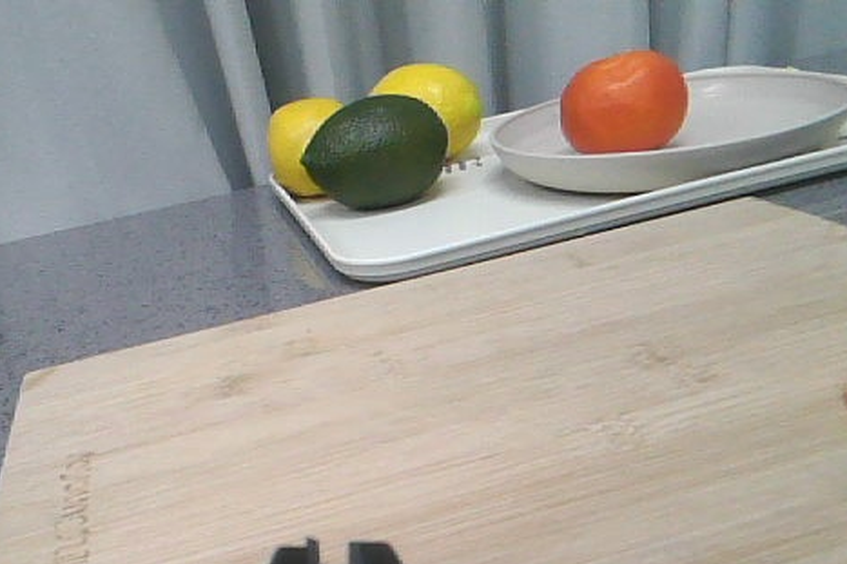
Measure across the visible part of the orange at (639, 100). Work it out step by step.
True size ≈ 7.0 cm
Endpoints: (562, 105), (688, 98)
Apparent size = sqrt((688 - 562)^2 + (105 - 98)^2) = 126 px
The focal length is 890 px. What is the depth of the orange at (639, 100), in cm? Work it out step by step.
Distance = focal length * true size / apparent size = 890 * 7.0 / 126 = 49.4 cm
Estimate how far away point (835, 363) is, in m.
0.260
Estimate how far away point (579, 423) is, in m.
0.255
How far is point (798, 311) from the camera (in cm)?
29.3
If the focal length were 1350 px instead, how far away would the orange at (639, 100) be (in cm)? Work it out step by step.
Distance = focal length * true size / apparent size = 1350 * 7.0 / 126 = 75.0 cm
